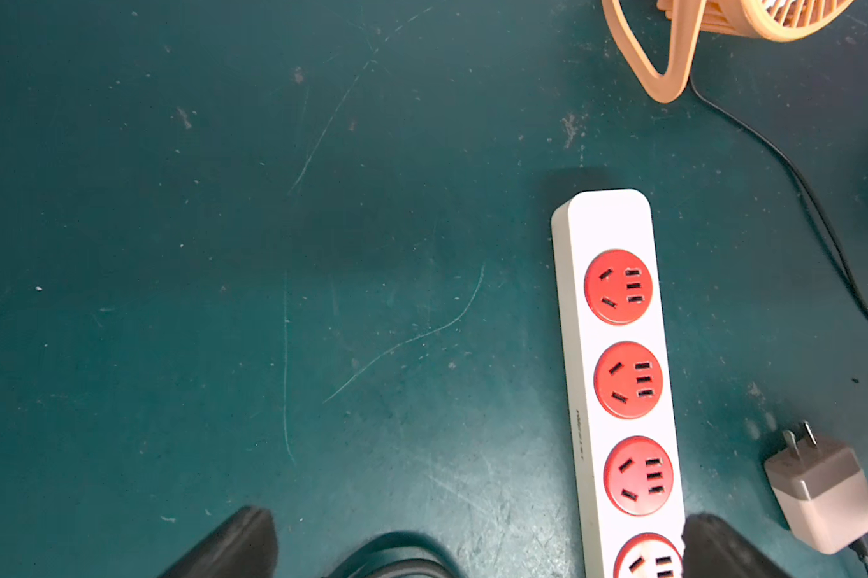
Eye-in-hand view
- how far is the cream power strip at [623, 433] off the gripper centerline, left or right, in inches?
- It's 2.8 inches right.
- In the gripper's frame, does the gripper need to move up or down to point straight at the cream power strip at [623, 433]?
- The gripper should go down.
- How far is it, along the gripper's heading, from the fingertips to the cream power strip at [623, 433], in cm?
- The cream power strip at [623, 433]: 9.8 centimeters.
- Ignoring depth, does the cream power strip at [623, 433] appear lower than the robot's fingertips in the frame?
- No.
